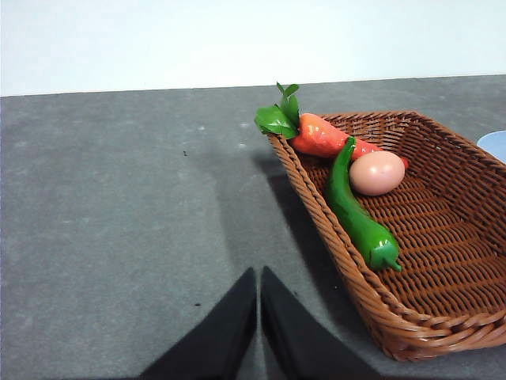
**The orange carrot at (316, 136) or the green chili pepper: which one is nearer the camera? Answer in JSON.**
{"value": "green chili pepper"}

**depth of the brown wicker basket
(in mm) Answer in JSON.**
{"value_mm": 343}

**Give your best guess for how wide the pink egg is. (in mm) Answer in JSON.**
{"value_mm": 54}

